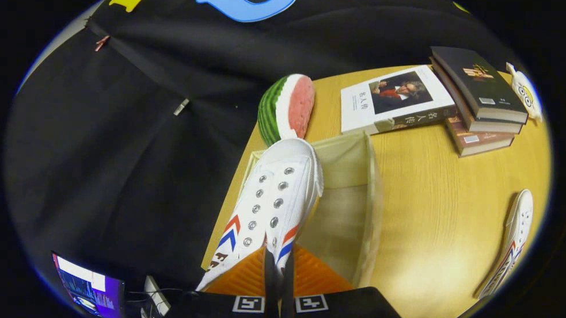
Camera distance of the point at <128, 241>?
[a] 31 in
[b] 14 in
[c] 21 in
[c] 21 in
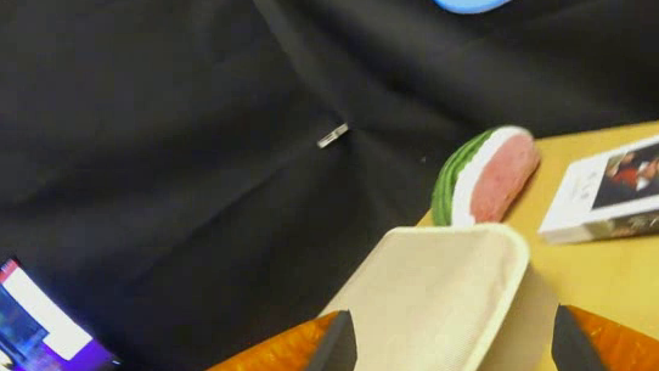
Camera distance of the point at <280, 200>?
[a] 47 in
[b] 31 in
[c] 20 in
[a] 47 in
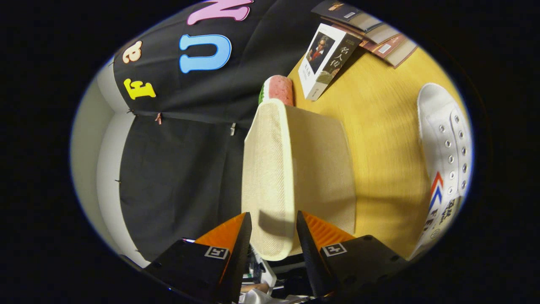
Camera distance of the storage box lid at <295, 168>?
[a] 5 in
[b] 7 in
[b] 7 in
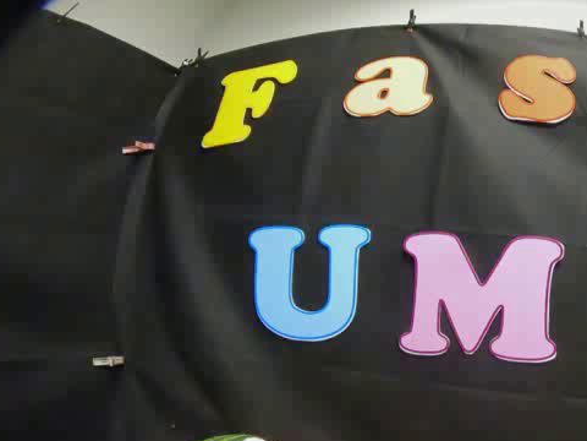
Camera distance of the point at <235, 306>?
[a] 23 in
[b] 45 in
[c] 6 in
[d] 11 in
[b] 45 in
